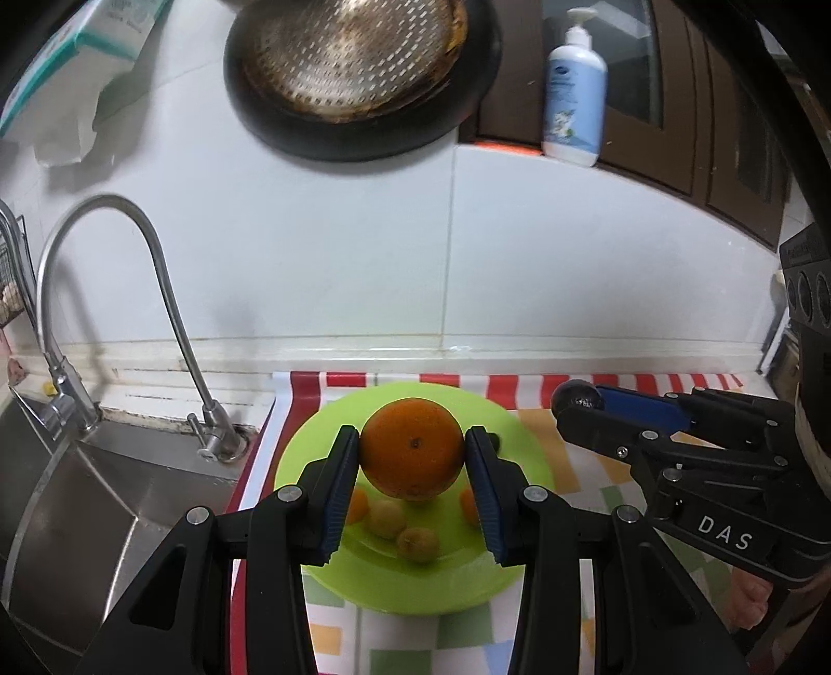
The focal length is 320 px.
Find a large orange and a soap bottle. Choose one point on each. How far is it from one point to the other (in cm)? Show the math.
Large orange: pixel (411, 441), depth ≈ 10.5 cm
Soap bottle: pixel (570, 134), depth ≈ 21.8 cm
Gap across the image ≈ 27.5 cm
Depth gap = 21.8 − 10.5 = 11.3 cm
Straight-line distance = √(gap across the image² + depth gap²) = √(27.5² + 11.3²) = 29.7 cm
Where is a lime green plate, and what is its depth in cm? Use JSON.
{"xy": [364, 570], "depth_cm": 16.9}
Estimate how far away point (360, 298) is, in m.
0.30
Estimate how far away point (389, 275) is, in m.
0.29
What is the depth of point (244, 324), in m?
0.31
